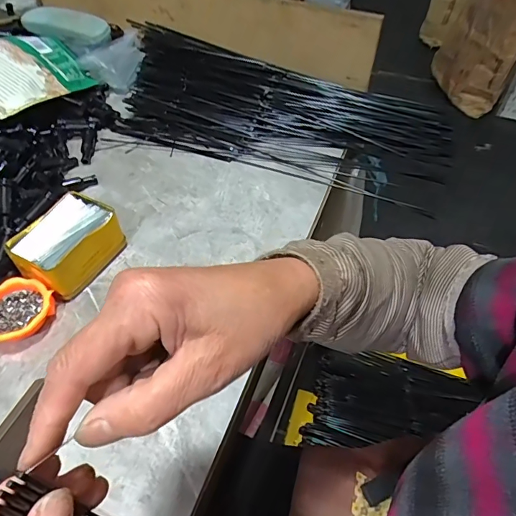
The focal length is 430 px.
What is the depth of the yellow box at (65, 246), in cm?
51.2
